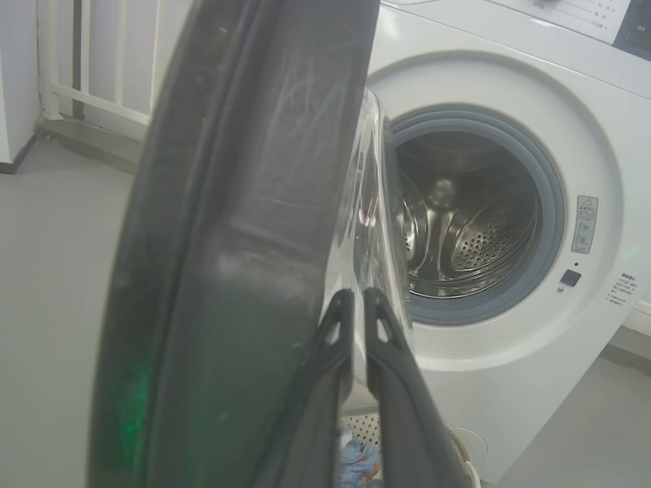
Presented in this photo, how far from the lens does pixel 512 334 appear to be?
1.653 ft

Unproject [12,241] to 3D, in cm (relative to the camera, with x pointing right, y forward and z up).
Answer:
(-83.7, 98.2, 0.5)

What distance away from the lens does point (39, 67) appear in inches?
68.18

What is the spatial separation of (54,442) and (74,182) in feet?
3.771

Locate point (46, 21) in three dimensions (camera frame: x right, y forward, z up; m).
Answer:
(-1.270, 1.671, 1.017)

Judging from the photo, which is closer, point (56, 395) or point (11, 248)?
point (56, 395)

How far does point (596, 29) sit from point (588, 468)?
91.8cm

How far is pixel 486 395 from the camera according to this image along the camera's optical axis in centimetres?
53.4

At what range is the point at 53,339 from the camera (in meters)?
0.725

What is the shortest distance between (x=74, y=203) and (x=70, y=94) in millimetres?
852

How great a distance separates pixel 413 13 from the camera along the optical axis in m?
0.413

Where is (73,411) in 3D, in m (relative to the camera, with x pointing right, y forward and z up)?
(-0.426, 0.598, -0.285)

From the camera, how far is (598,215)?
0.418 metres

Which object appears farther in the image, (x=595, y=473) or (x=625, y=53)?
(x=595, y=473)

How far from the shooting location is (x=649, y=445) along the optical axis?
797 millimetres

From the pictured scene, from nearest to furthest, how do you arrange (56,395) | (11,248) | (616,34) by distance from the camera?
(616,34) < (56,395) < (11,248)

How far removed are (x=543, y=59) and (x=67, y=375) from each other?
0.913 metres

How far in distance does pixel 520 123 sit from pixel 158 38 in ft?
5.190

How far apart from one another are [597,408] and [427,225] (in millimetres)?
796

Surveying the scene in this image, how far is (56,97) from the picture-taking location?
5.917 feet

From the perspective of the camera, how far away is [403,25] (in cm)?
42.0

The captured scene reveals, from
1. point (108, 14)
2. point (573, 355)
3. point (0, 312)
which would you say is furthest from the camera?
point (108, 14)

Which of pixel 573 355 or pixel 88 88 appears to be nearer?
pixel 573 355
